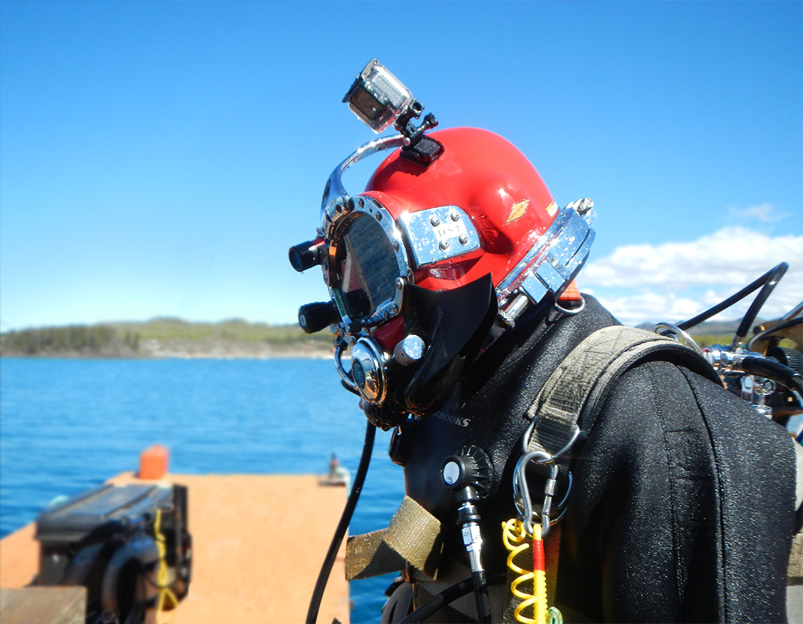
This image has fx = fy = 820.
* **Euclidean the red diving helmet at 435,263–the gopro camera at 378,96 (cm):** 21.5
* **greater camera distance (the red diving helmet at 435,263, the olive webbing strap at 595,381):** red diving helmet
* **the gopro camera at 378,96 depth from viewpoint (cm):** 90.6
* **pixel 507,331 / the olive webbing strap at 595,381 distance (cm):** 14.9
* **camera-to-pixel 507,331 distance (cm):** 84.5
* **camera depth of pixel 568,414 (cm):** 71.7
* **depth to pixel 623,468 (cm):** 67.6
